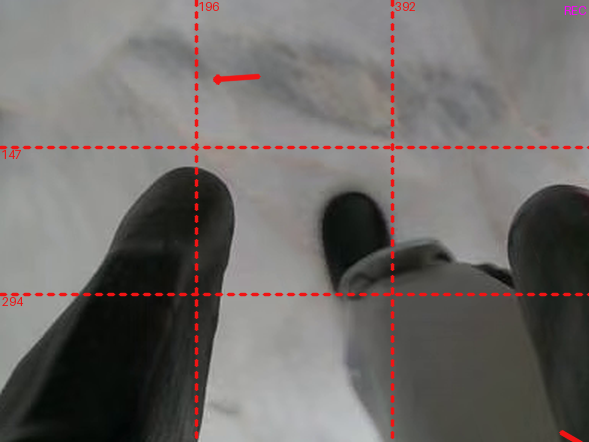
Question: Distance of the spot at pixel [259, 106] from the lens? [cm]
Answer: ~62.2cm.

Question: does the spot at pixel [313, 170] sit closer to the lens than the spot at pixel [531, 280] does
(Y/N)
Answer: N.

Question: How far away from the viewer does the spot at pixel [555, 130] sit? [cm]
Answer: ~61.2cm.

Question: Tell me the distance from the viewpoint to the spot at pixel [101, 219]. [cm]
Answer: ~64.5cm.

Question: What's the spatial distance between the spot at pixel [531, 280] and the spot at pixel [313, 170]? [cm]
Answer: ~53.7cm.

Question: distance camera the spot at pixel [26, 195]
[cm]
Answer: ~64.8cm.

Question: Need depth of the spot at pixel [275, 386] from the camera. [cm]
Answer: ~65.9cm.

